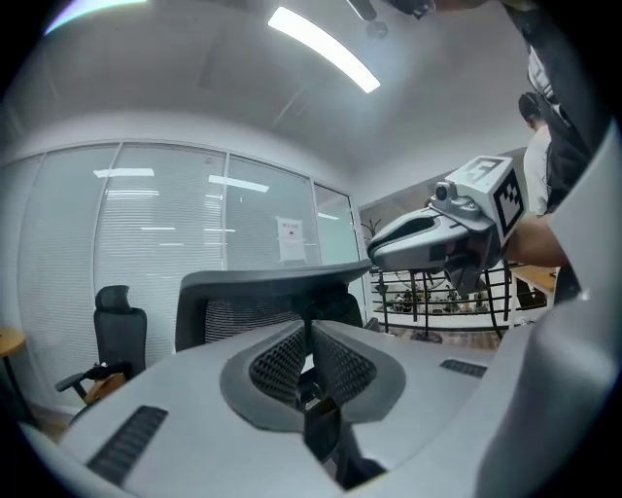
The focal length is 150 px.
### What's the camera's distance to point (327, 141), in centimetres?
Close to 217.2 centimetres.

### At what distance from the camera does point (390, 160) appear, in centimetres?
The depth is 197.9 centimetres.

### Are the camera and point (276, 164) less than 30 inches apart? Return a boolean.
False

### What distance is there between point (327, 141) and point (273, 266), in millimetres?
It comes to 2269 millimetres.

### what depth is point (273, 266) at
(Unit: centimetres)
It's 137.1 centimetres away.

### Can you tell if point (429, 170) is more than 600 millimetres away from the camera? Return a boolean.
True

